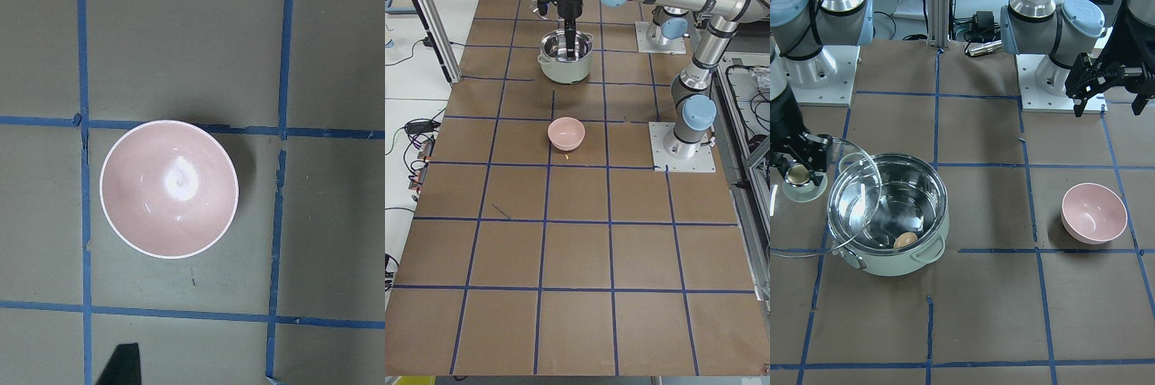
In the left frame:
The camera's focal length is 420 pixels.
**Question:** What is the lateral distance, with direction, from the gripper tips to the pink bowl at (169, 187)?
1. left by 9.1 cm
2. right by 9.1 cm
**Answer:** 1. left by 9.1 cm

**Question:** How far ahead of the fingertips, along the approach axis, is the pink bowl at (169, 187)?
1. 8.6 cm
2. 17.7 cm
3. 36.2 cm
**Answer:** 3. 36.2 cm

